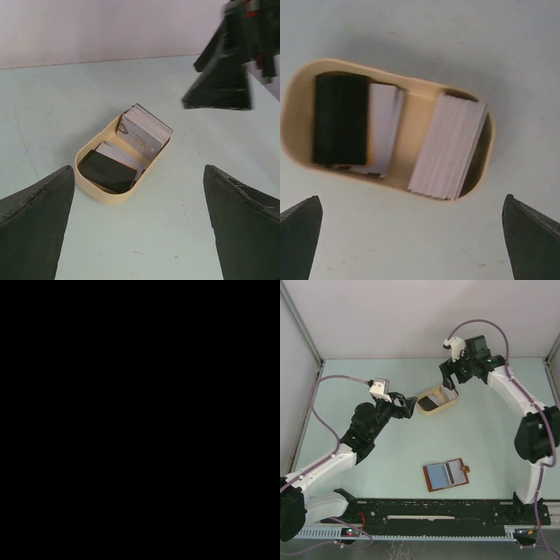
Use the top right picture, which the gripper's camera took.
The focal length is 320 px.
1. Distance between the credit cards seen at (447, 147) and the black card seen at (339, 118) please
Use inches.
4.3 in.
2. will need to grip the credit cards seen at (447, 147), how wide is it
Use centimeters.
4.2 cm.
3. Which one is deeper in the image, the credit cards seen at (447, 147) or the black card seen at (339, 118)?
The black card.
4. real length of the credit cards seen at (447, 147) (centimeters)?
8.5 cm.
